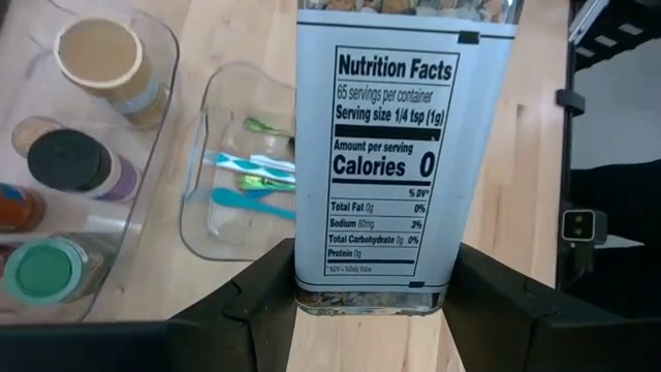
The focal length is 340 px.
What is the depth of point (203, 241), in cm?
36.0
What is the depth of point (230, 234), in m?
0.37
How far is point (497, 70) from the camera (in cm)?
6.7
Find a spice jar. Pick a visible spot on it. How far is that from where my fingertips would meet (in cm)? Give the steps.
Where the fingertips would meet: at (364, 248), depth ≈ 11.0 cm
Spice jar: at (377, 155), depth ≈ 7.4 cm
Ahead = object depth - fingertip depth = 7.4 - 11.0 = -3.6 cm
Right of the fingertips ≈ 0.0 cm
Down from the fingertips ≈ -2.7 cm
Distance = sqrt(ahead^2 + right^2 + down^2) = sqrt((-3.6)^2 + 0.0^2 + (-2.7)^2) = 4.5 cm
